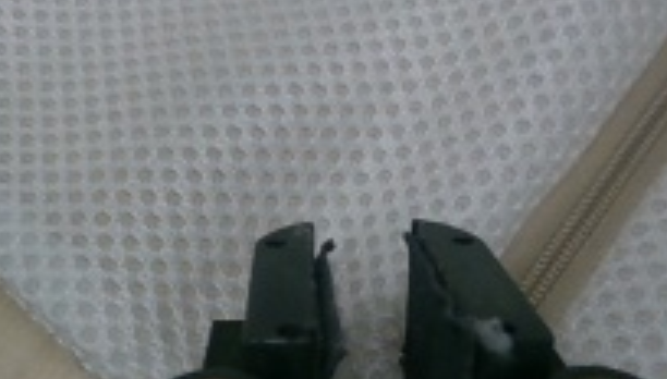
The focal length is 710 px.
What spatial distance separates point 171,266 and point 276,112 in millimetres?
41

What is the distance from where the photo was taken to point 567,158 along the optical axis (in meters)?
0.12

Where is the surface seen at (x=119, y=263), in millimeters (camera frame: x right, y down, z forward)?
(-35, 12, 114)

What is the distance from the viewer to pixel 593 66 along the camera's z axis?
13.7 cm

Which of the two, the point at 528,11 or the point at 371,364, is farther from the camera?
the point at 528,11

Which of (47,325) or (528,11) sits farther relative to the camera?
(528,11)

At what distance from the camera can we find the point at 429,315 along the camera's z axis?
0.284 feet

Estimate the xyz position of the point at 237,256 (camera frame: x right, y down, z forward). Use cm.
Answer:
(-1.5, 1.0, 10.7)

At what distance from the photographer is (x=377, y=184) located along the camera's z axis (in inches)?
4.52

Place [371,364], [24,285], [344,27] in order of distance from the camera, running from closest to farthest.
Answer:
[371,364] → [24,285] → [344,27]

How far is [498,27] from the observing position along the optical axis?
0.462 ft

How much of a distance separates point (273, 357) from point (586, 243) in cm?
6.3

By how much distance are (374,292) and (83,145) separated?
60 mm

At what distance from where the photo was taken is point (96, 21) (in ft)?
0.47

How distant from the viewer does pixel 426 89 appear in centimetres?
13.7

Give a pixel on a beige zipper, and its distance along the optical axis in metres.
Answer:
[665, 115], 0.125 metres

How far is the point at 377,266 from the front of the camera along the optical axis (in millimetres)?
107
